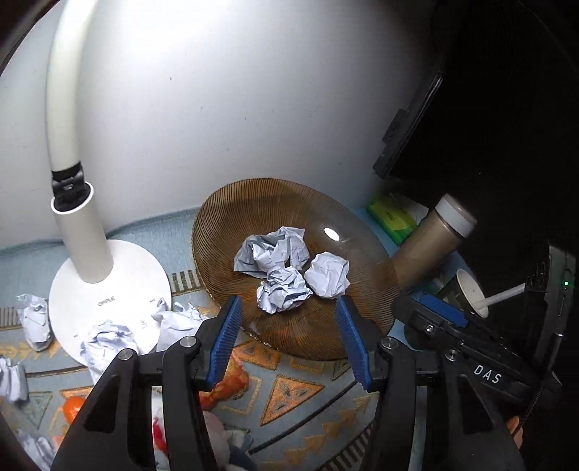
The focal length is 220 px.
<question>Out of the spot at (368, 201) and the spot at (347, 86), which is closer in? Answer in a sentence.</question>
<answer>For the spot at (368, 201) versus the spot at (347, 86), closer to the camera is the spot at (347, 86).</answer>
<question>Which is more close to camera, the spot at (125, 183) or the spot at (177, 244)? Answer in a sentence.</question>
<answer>Of the spot at (125, 183) and the spot at (177, 244), the camera is closer to the spot at (125, 183).</answer>
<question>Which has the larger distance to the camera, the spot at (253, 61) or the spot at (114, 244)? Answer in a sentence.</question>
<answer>Of the spot at (253, 61) and the spot at (114, 244), the one farther from the camera is the spot at (114, 244).</answer>
